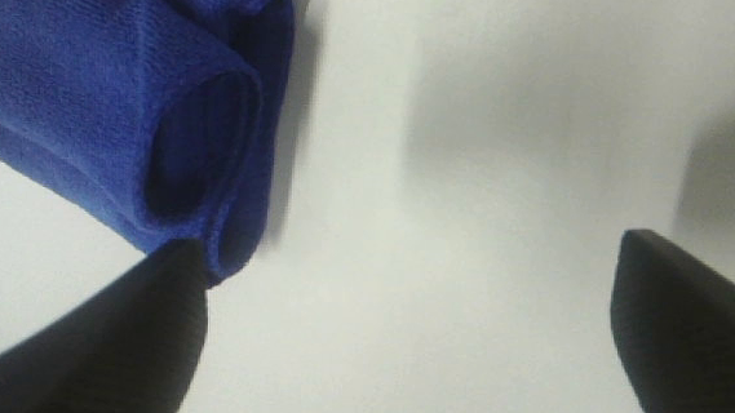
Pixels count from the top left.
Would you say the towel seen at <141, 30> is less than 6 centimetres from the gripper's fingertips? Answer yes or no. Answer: No
